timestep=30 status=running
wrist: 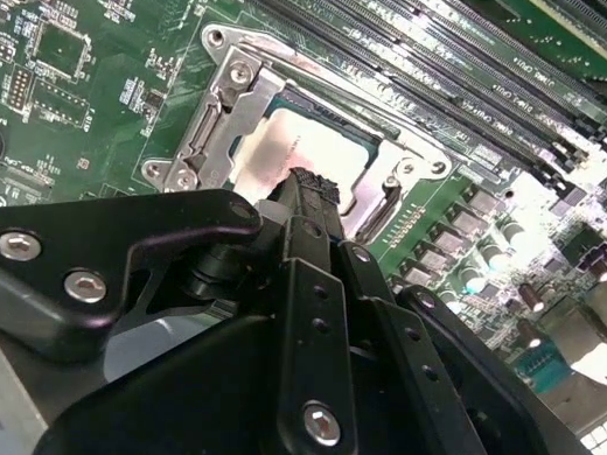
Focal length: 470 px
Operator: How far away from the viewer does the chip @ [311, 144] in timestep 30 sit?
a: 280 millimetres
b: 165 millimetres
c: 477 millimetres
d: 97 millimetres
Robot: b
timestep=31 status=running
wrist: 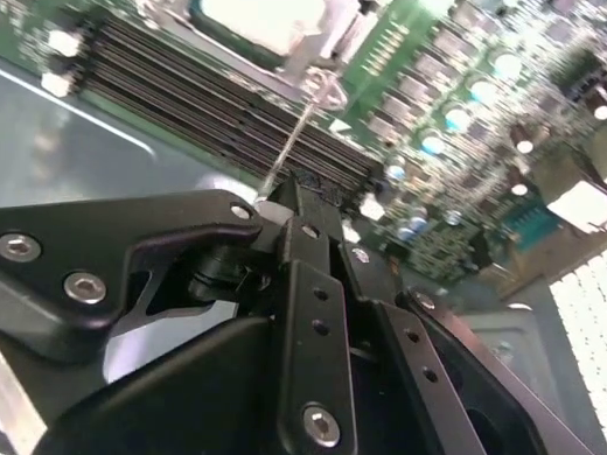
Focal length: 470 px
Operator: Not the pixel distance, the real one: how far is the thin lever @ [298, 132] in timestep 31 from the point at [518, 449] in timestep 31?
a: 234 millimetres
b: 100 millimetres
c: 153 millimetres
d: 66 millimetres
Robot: c
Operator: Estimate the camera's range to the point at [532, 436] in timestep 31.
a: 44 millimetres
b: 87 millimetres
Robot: b
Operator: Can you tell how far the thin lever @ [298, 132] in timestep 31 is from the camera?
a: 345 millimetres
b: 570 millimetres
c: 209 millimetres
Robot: c
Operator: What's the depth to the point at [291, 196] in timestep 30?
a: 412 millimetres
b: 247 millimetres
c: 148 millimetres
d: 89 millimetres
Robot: c
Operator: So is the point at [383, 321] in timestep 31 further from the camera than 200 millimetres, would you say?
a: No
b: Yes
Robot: a
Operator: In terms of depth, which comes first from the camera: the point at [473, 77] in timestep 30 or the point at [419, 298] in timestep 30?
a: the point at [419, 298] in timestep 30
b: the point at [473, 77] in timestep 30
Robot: a
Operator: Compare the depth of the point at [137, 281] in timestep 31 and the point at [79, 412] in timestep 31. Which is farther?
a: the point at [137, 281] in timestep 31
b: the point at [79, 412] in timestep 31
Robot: a
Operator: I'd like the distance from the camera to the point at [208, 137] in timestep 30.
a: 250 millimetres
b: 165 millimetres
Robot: b
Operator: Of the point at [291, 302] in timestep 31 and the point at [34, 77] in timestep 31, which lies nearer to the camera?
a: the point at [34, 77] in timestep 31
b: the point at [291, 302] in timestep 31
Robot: b
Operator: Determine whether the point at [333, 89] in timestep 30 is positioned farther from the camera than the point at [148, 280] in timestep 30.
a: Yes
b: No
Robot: a
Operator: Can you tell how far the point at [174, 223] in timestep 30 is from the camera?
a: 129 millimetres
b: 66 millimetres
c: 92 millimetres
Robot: c
